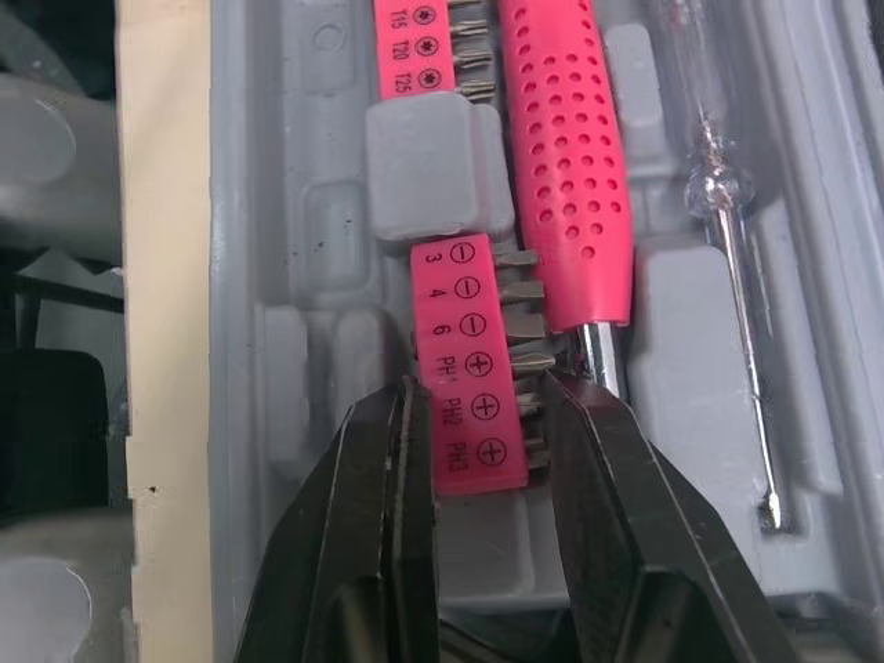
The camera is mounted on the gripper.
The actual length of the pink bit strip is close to 4.7 centimeters.
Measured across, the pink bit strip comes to 1.6 centimeters.
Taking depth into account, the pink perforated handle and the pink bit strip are 3.6 centimeters apart.
